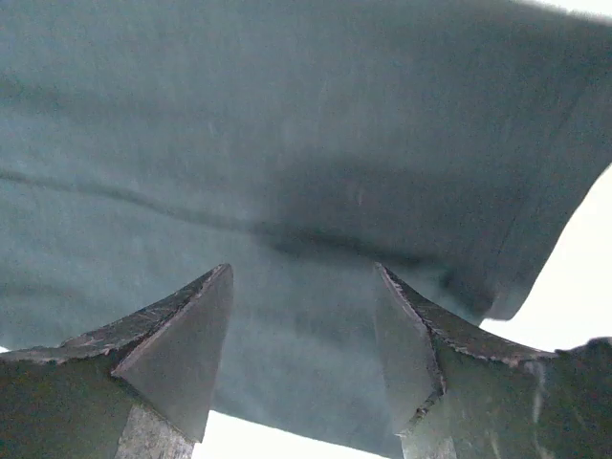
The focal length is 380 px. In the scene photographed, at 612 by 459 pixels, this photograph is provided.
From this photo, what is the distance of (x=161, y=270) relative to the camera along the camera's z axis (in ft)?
0.639

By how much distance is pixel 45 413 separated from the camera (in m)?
0.052

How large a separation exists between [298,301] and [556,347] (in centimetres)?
13.4

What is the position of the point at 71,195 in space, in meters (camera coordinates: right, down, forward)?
(-0.118, -0.016, 0.181)

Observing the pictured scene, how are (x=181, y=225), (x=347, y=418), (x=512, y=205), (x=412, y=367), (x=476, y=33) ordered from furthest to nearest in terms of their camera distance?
(x=347, y=418)
(x=181, y=225)
(x=512, y=205)
(x=476, y=33)
(x=412, y=367)

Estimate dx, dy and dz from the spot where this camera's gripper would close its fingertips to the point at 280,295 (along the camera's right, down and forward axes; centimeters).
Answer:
(-1.2, 1.7, 4.5)

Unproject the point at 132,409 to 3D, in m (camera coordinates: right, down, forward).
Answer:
(-0.034, 0.034, 0.069)

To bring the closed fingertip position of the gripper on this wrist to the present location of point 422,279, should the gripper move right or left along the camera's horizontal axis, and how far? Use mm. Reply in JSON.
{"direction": "right", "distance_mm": 58}

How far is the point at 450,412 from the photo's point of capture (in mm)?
63

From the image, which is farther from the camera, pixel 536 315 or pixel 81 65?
pixel 536 315

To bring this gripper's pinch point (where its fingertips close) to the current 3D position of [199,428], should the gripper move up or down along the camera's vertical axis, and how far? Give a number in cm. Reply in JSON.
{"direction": "down", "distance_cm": 4.0}

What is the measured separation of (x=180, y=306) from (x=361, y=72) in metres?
0.107

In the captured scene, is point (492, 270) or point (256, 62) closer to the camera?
point (256, 62)

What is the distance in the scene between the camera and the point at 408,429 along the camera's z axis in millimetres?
89

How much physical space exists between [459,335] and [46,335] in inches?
9.61

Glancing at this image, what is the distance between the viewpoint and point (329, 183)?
0.543ft

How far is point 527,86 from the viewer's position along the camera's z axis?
14.1cm

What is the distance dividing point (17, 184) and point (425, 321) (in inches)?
7.82

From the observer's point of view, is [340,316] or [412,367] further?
[340,316]

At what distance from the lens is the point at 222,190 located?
17.2cm

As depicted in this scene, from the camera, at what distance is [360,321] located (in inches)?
7.74

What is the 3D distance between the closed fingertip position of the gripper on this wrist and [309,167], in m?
0.047

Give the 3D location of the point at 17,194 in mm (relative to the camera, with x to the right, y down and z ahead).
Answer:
(-146, -16, 183)

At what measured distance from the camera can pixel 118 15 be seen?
144 mm

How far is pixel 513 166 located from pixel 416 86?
0.053 meters

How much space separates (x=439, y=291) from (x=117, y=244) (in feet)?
0.536

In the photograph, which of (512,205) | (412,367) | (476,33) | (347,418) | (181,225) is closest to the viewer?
(412,367)
